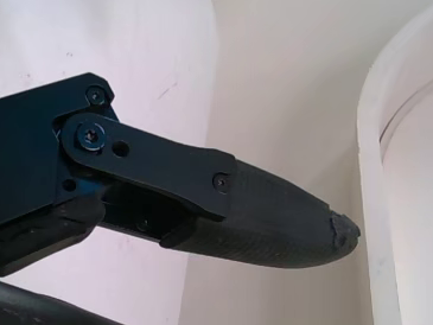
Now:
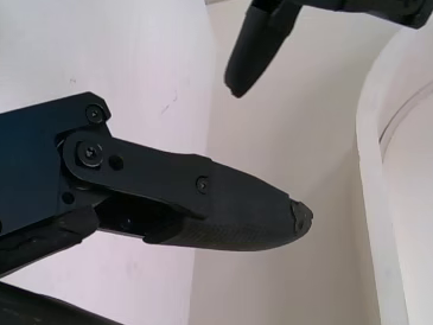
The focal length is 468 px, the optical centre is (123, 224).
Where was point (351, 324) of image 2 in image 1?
[342, 314]
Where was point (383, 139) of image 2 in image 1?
[384, 136]
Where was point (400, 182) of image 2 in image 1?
[398, 177]
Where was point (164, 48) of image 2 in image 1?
[165, 33]
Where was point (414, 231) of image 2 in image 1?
[410, 227]
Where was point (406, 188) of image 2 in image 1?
[404, 183]
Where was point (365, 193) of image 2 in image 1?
[361, 185]
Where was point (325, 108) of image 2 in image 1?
[327, 102]
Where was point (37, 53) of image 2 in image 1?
[35, 27]
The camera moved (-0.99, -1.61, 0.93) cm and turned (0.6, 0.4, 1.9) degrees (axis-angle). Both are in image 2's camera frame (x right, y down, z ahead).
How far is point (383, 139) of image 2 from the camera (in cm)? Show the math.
In image 1: (384, 136)
Lens distortion: small
Corrected for the turn = (384, 136) rotated by (-0.6, -0.4, -1.9) degrees = (376, 133)
Shift in x = 376 − 383 = -7 px, too small to triangulate
Depth ≈ 92.1 cm
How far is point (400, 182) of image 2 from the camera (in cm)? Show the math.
In image 1: (398, 177)
Lens distortion: small
Corrected for the turn = (398, 177) rotated by (-0.6, -0.4, -1.9) degrees = (392, 173)
Shift in y = 173 − 182 = -9 px, too small to triangulate
Depth ≈ 86.3 cm
